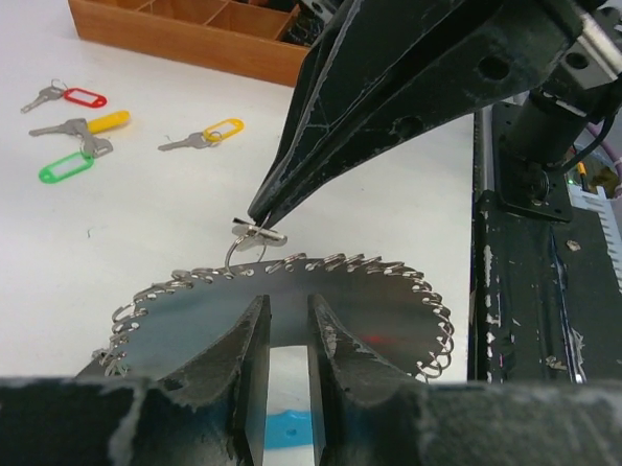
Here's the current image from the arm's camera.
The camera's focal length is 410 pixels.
Which is farther from the fingertips of the gripper in this image, the yellow key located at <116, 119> or the red tag located at <79, 96>?
red tag
In the direction the gripper is pointing, would moving 10 cm take the fingertips beyond the green tag located at <76, 162>?
No.
Which way, right or left, must a person slide the green tag located at <76, 162> in this image to put it in line with the gripper?
right
